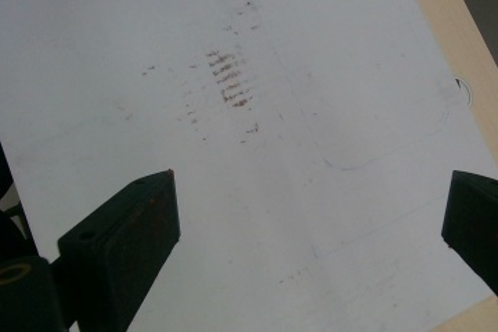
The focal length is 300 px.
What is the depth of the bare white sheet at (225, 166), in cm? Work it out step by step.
Real size: about 54.7 cm
Edge pixels: (11, 166), (495, 166)
Apparent size = 495 - 11 = 484 px
Depth = focal length * real size / apparent size = 300 * 54.7 / 484 = 33.9 cm
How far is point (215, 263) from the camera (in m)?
0.312
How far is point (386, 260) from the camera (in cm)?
33.8
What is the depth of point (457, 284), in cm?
34.6
